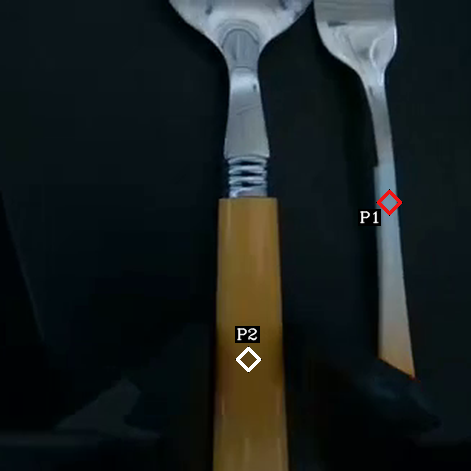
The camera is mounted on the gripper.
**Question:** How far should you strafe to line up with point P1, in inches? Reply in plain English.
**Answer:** 1.1 inches right to line up with point P1.

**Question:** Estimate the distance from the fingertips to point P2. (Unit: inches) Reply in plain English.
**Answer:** About 0.4 inches.

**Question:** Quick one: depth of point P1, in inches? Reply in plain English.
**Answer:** Its depth is about 4.1 inches.

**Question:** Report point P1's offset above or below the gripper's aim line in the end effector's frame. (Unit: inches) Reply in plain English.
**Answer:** Roughly 1.3 inches up.

